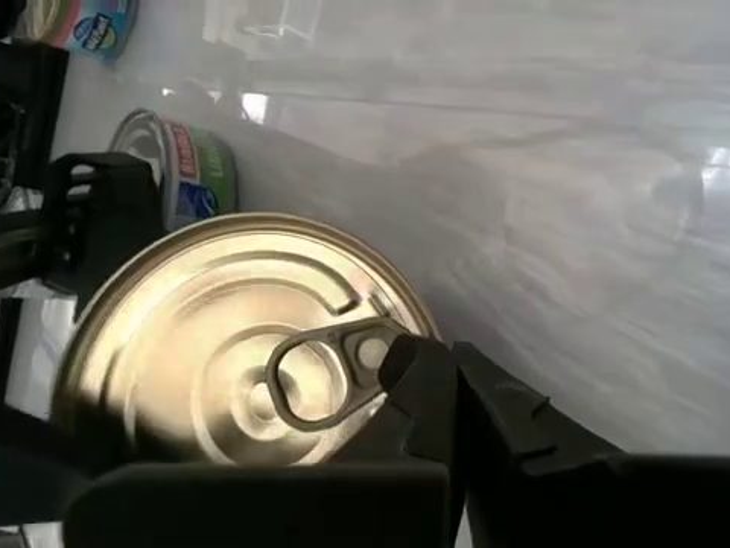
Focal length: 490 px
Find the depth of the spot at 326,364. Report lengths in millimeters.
It's roughly 131 mm from the lens.
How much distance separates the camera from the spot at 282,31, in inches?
About 8.4 in from the camera.
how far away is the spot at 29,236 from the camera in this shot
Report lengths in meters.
0.171 m or so.
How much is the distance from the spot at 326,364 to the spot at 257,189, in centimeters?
I get 11.2 cm.
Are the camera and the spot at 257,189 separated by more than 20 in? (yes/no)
No
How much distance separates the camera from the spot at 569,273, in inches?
Close to 4.7 in.
